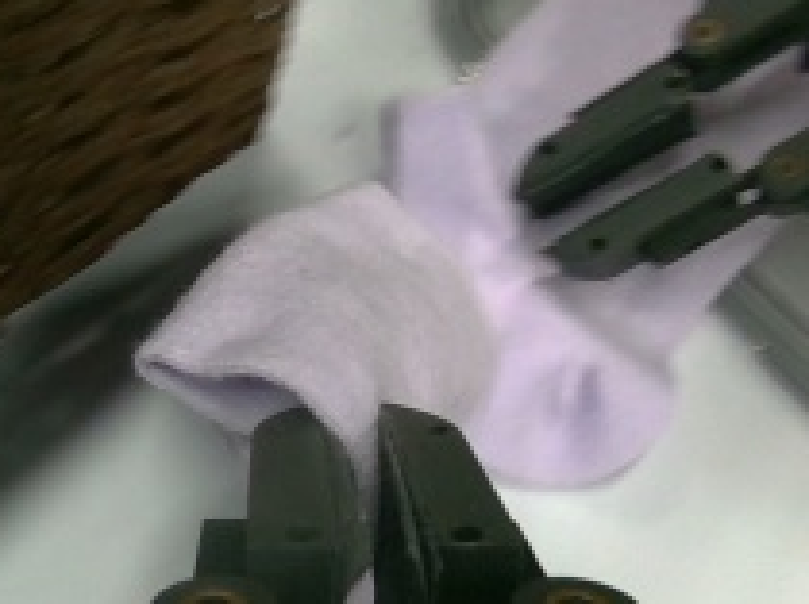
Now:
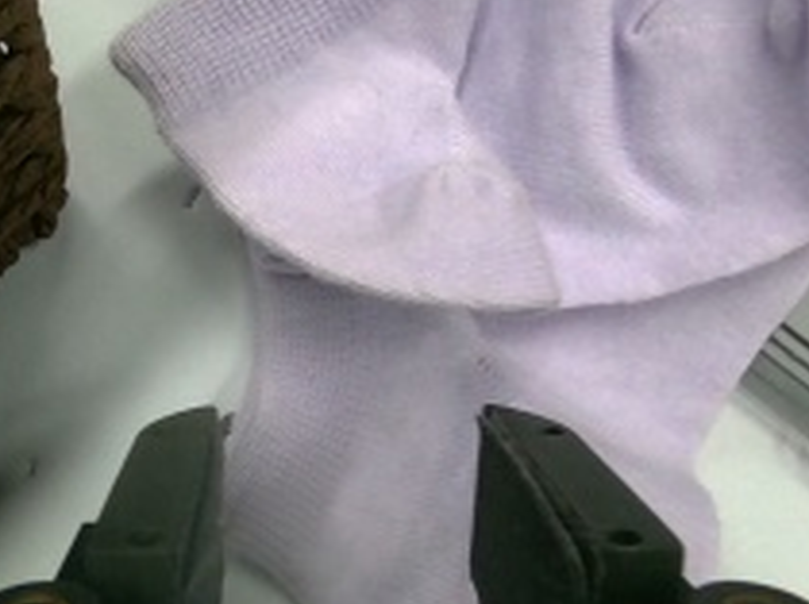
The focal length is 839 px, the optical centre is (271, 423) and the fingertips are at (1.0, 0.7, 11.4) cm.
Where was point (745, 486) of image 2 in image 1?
[708, 369]
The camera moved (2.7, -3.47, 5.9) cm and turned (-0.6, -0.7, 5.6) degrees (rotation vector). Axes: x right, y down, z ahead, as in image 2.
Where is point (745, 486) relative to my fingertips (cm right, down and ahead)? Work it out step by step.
In image 1: (708, 369)
Lens distortion: small
Without the rotation = (708, 369) rotated by (0.6, 0.7, -5.6) degrees = (714, 317)
Parallax in y = 317 - 486 = -169 px
Pixels from centre = 317 - 423 = -106 px
Depth = (focal length * move down - pixels from centre * move ahead) / parallax = (839 * (-3.47) - (-106) * 5.9) / (-169) = (-2911.33 - (-625.4)) / (-169) = -2285.93 / (-169) = 13.5 cm
Right of the camera = (x - centre x) * depth / focal length = (745 - 271) * 13.5 / 839 = 7.6 cm
Down from the camera = (y - centre y) * depth / focal length = (486 - 423) * 13.5 / 839 = 1.0 cm
From the fingertips = (right, down, depth) - fingertips = (7.6, 1.0, 13.5) - (1.0, 0.7, 11.4) = (6.6, 0.3, 2.1) cm
Between the fingers? no
